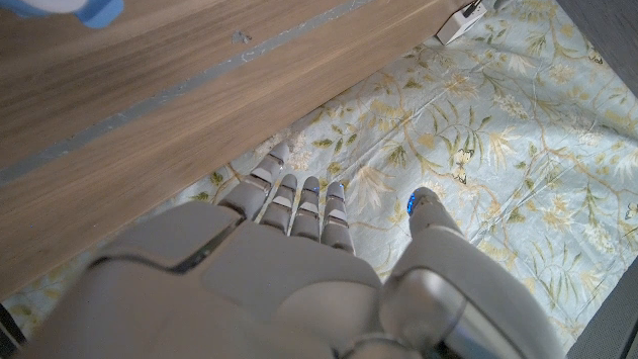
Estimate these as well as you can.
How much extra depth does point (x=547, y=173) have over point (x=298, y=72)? 21.4 centimeters.
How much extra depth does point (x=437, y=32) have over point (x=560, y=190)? 11.5 centimeters.
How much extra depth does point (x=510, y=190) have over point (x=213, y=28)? 35.4 centimeters.
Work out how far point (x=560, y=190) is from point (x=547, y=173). 6.0 centimeters.
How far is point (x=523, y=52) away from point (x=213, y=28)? 94.5 centimeters.
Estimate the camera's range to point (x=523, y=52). 72.6 centimeters.
